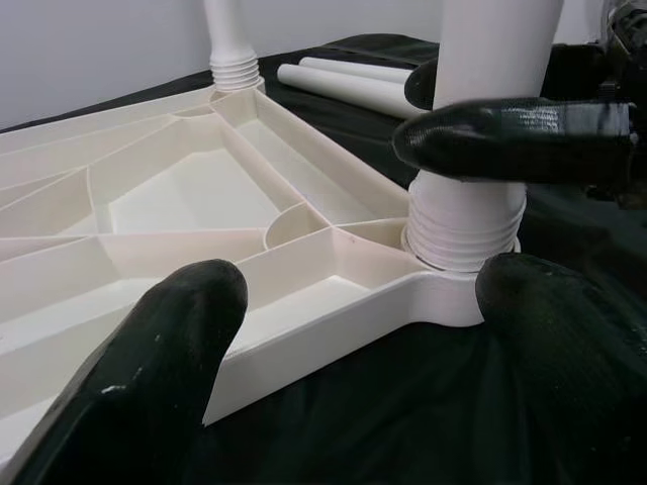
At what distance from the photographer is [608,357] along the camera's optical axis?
6.1cm

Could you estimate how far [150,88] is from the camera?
1.604 feet

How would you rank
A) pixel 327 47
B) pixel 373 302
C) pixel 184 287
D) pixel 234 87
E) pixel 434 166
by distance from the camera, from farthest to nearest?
pixel 327 47
pixel 234 87
pixel 373 302
pixel 434 166
pixel 184 287

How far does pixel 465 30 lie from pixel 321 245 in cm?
10.7

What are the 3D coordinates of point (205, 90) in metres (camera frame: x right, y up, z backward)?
(-0.112, 0.137, -0.363)

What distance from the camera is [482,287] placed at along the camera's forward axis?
9.7 centimetres

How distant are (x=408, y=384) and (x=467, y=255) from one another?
0.06 metres

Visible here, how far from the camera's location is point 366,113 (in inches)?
14.89

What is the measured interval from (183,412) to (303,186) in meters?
0.22

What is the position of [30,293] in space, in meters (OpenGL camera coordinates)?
(-0.141, -0.024, -0.190)

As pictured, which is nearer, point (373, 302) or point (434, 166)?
point (434, 166)

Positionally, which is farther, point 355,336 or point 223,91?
point 223,91

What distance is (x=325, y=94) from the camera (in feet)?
1.37

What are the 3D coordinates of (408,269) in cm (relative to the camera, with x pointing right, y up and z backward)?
(3.3, -1.1, -17.2)

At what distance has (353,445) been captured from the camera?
5.68 inches

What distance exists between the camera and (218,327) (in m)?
0.08

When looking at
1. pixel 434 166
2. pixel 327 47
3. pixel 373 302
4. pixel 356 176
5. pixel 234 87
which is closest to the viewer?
pixel 434 166

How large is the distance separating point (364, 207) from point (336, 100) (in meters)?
0.21

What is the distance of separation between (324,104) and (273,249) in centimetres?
27.1

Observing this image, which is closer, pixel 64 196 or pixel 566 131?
pixel 566 131

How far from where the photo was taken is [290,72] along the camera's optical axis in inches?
17.54

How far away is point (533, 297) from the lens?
78 mm

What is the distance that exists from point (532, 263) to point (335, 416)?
0.10 metres
